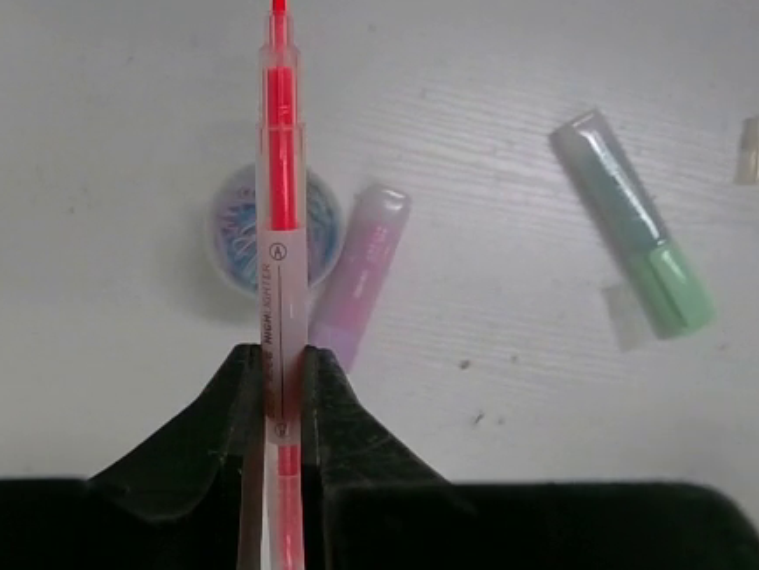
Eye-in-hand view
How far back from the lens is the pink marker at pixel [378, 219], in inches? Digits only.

12.8

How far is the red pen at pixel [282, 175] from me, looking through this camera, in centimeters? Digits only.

12.9

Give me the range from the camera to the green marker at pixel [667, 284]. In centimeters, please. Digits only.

32.5

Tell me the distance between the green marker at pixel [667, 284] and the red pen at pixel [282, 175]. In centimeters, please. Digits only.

26.3

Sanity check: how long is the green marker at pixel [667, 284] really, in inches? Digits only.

4.6

